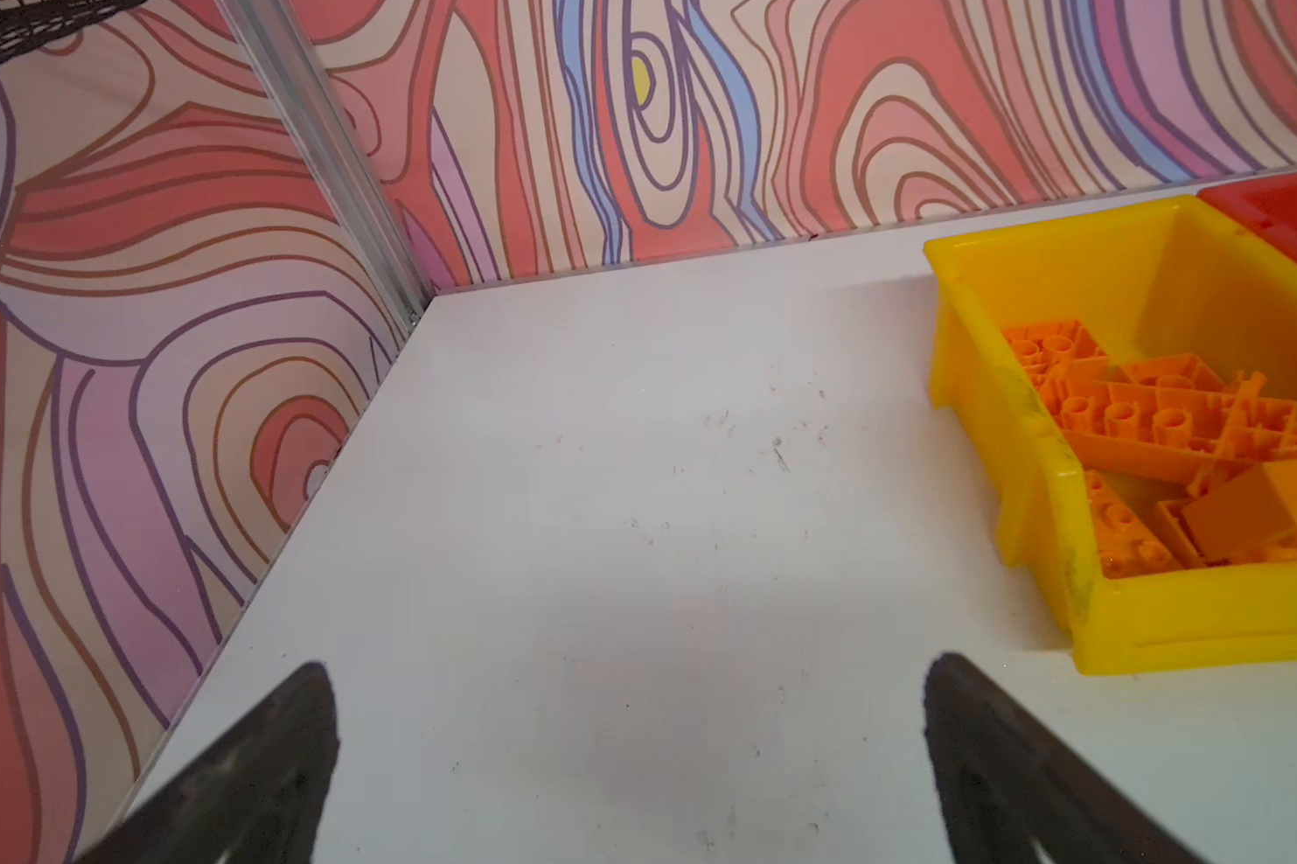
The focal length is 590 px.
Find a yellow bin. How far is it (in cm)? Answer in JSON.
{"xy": [1161, 275], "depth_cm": 28.4}
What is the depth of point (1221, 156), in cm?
42.4
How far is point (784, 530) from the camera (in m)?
0.29
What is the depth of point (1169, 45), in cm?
39.3
